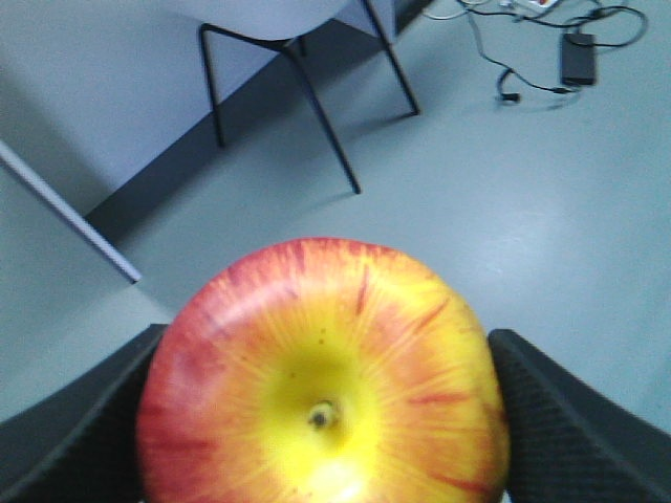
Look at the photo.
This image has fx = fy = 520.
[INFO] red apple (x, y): (323, 378)
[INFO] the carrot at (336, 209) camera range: No carrot in this image
